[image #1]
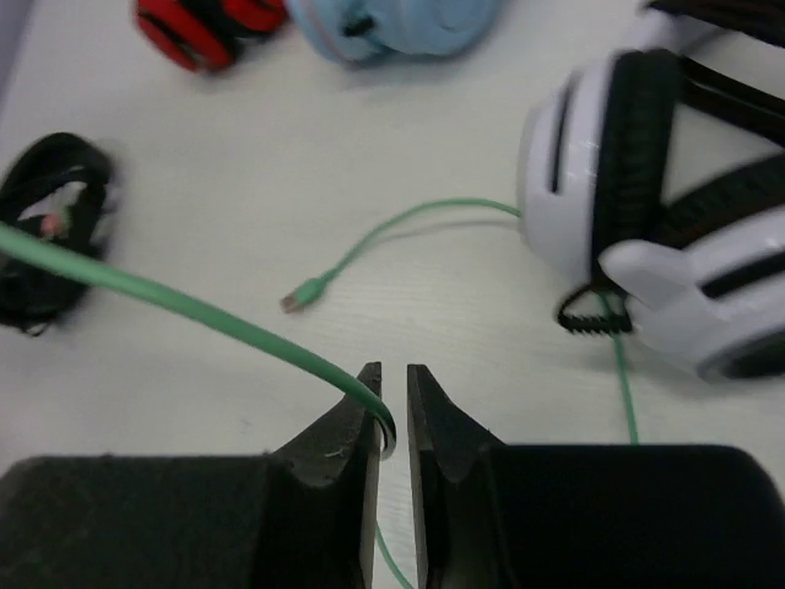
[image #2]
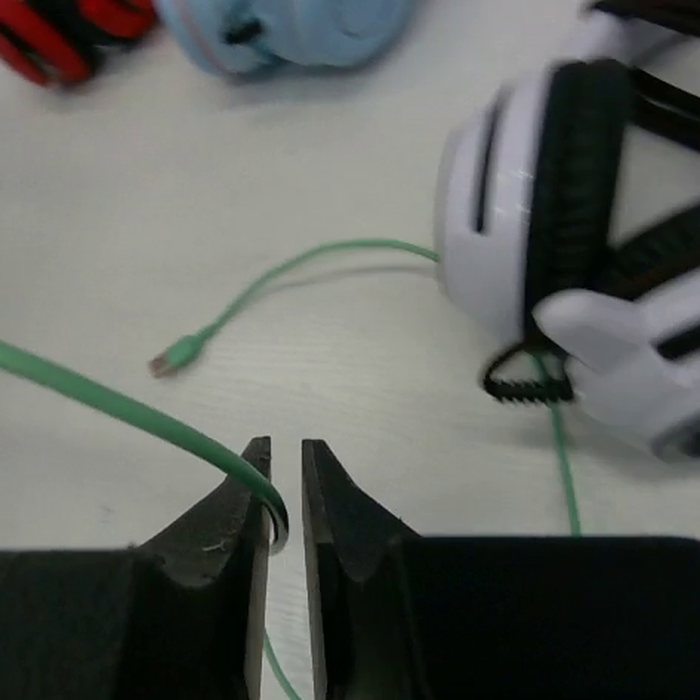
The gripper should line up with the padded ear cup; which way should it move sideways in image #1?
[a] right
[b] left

[b] left

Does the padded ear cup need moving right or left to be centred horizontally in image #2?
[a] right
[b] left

[a] right

